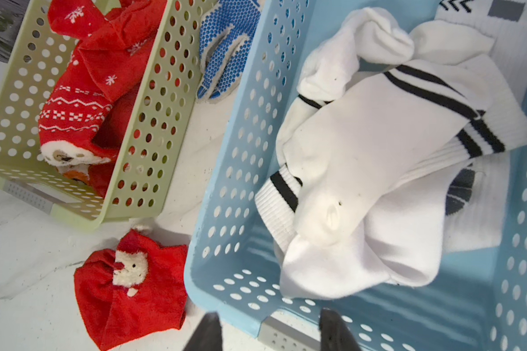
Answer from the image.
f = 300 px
With the camera looking straight north, which compass direction, west or east, leads from the blue dotted glove toward the white sock located at 357,145?
=> East.
If you cut the photo vertically between the blue dotted glove and the white sock located at 357,145, would the white sock located at 357,145 be on the left-hand piece?
=> No.
If the white sock located at 357,145 and the blue dotted glove swapped places, would the white sock located at 357,145 end up farther from the camera than it is now?
=> Yes.
